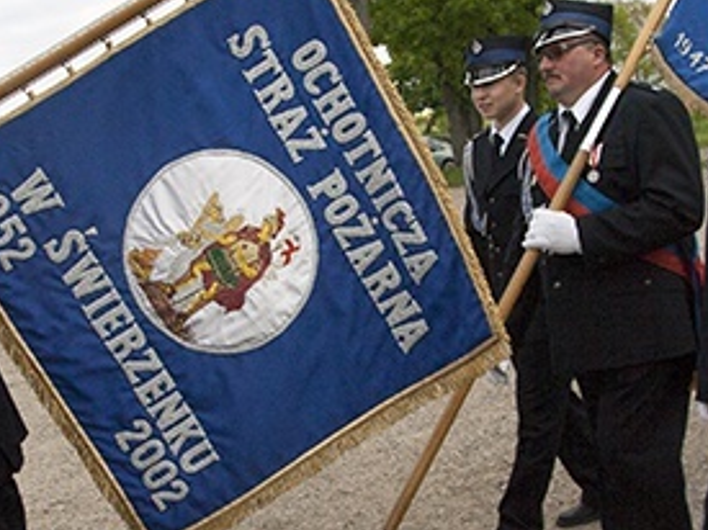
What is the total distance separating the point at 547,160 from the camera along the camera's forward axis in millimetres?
4336

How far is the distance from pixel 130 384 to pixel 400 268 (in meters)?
0.93

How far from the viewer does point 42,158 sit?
3313mm

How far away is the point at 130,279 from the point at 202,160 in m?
0.42

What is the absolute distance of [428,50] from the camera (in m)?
32.5

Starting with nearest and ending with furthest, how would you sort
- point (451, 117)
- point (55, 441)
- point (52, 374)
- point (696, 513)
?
point (52, 374) < point (696, 513) < point (55, 441) < point (451, 117)

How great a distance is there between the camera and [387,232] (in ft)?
11.9

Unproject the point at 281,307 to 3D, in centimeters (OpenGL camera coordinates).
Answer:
(-23, -13, -356)

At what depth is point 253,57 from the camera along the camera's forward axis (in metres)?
3.46

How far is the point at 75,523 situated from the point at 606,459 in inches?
119

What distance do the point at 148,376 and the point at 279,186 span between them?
28.2 inches

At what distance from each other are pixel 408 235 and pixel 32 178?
1184 mm

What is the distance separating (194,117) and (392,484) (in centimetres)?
298

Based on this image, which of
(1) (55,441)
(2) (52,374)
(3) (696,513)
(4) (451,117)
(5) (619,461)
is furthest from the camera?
(4) (451,117)

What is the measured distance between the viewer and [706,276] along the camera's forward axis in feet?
11.9

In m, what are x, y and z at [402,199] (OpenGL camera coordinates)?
(0.15, 0.21, -3.64)

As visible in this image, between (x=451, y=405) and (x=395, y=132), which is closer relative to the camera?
(x=395, y=132)

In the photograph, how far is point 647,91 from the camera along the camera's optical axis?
163 inches

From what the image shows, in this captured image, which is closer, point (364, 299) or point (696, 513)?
point (364, 299)

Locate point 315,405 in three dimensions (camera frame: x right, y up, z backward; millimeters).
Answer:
(-126, -453, -3639)

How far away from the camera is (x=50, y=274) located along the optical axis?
11.0 feet

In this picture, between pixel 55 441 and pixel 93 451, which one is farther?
pixel 55 441

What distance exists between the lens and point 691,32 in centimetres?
487
